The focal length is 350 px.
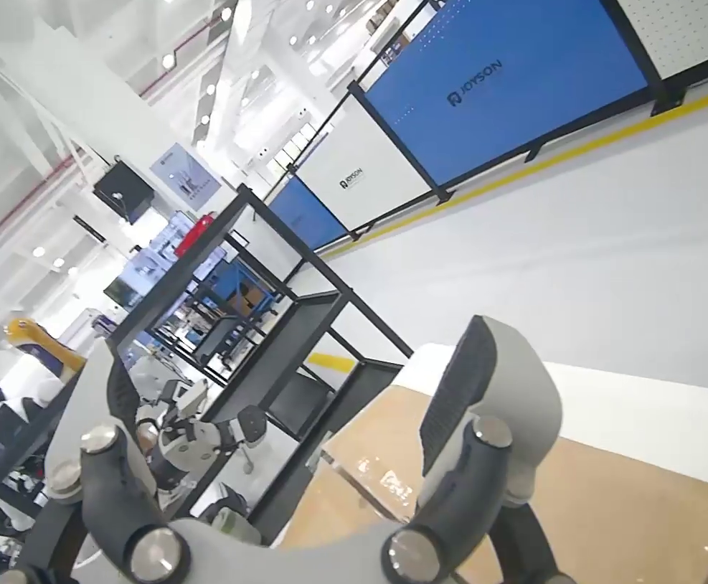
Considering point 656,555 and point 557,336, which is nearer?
point 656,555

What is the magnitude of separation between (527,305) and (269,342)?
1100mm

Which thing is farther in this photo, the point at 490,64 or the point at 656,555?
the point at 490,64

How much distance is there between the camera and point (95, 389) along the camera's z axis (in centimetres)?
8.8

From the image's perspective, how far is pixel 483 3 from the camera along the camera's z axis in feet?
6.074

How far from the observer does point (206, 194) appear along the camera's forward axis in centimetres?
339.8

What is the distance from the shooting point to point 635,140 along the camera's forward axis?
178.1 cm

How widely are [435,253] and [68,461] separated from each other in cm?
248.7

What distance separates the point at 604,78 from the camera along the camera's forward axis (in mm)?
1849

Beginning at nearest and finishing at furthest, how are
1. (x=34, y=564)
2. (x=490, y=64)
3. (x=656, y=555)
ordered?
(x=34, y=564) < (x=656, y=555) < (x=490, y=64)

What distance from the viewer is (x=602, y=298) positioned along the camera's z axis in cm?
130.1

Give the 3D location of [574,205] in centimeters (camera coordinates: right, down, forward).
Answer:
(103.8, -40.1, 177.3)

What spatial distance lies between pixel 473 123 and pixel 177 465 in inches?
104.29

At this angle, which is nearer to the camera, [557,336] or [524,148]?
[557,336]

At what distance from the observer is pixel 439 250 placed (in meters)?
2.452

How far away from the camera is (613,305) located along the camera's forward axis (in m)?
1.252

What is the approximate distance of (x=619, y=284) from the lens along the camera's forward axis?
4.252 ft

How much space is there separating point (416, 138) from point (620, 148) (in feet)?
4.487

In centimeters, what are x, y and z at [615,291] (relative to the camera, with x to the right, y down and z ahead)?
(89.2, 0.5, 128.4)

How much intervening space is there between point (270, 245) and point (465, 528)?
3.971 metres

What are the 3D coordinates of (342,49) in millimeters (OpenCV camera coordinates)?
(-162, -3426, 4946)

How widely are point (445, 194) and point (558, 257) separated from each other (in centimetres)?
156.8

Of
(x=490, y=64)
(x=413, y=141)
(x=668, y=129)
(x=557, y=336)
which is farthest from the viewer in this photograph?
(x=413, y=141)
